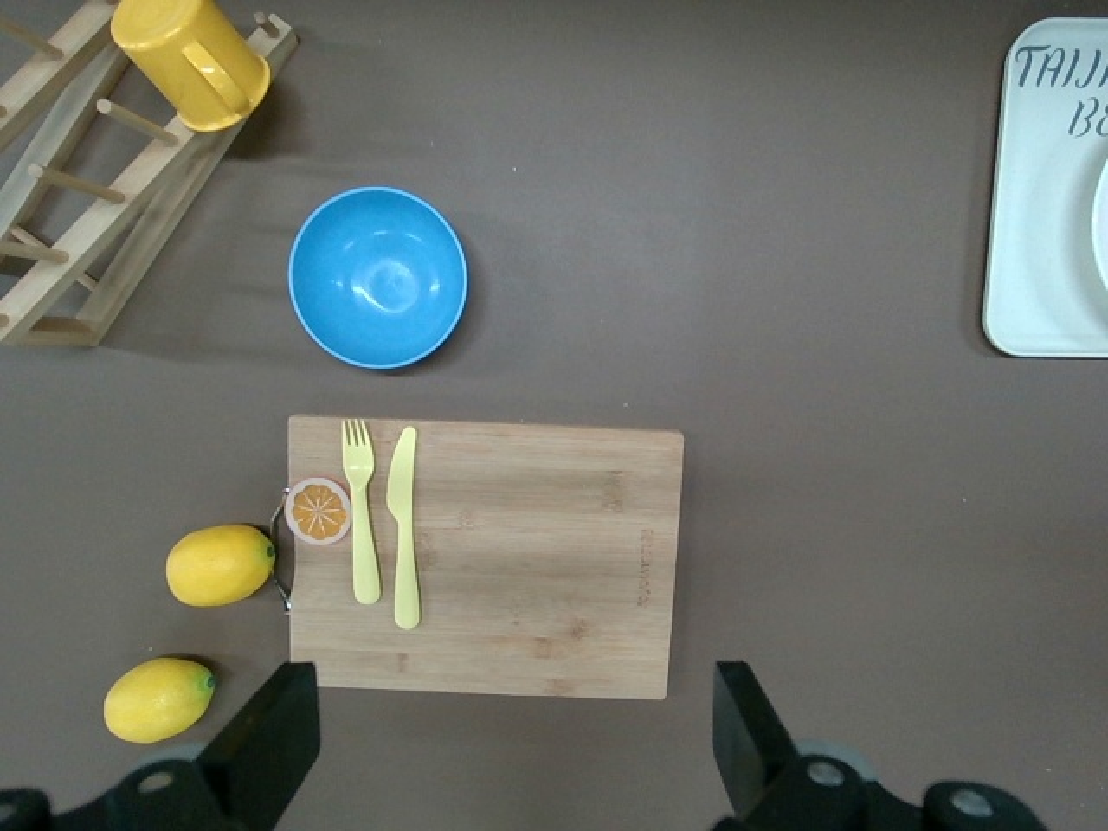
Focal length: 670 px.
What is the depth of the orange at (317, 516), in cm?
57.1
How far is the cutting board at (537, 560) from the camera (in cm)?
57.1
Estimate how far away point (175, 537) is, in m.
0.579
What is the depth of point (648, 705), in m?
0.596
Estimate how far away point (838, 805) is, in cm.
9.6
